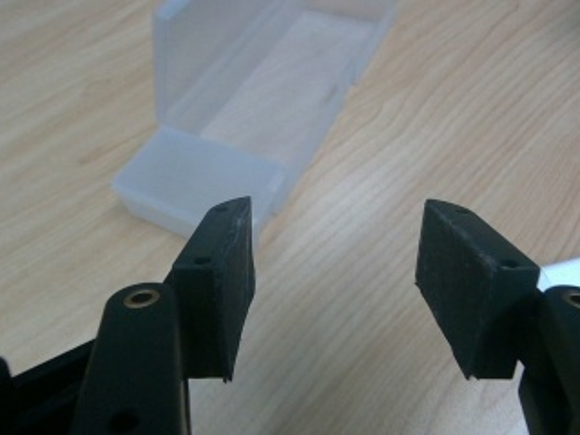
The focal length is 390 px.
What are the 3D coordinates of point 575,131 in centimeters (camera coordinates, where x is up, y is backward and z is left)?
(4.8, -21.1, -15.8)

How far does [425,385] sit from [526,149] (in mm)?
139

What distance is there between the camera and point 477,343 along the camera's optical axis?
77 millimetres

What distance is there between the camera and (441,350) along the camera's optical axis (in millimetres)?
153

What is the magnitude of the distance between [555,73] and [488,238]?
22.0cm

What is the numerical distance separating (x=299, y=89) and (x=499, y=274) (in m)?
0.199

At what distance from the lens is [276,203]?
18.8cm

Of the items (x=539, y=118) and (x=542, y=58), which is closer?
(x=539, y=118)

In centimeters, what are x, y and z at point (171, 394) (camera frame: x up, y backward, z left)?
(-2.3, -5.2, 1.5)

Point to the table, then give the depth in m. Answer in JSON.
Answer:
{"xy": [26, 164], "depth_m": 0.227}

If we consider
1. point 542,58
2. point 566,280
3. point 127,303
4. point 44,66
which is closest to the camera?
point 127,303

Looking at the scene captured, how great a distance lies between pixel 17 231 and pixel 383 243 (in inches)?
7.17

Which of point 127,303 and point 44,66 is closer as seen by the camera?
point 127,303

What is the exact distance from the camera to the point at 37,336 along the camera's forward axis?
0.169 metres

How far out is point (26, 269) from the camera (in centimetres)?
18.8

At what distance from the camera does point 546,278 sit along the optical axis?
14.4 centimetres

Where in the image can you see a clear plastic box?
[252,109]

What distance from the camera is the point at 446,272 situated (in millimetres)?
90

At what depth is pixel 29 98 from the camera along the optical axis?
0.261 metres
